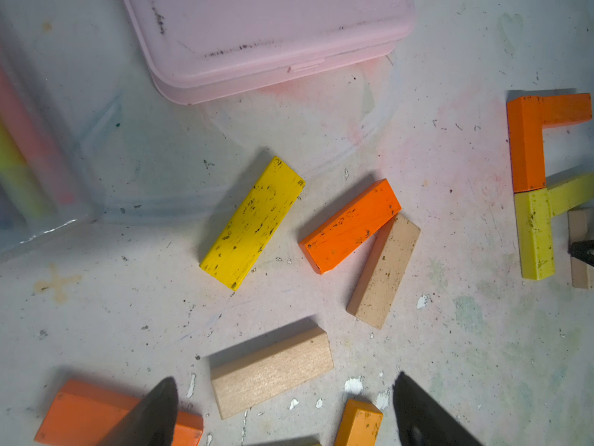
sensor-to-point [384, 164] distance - 22.7 cm
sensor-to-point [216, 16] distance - 15.1 cm
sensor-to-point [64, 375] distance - 14.2 cm
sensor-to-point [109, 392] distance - 14.8 cm
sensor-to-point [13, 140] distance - 13.0 cm
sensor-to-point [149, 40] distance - 14.0 cm
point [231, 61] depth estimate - 15.5 cm
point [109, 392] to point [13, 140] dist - 14.8 cm
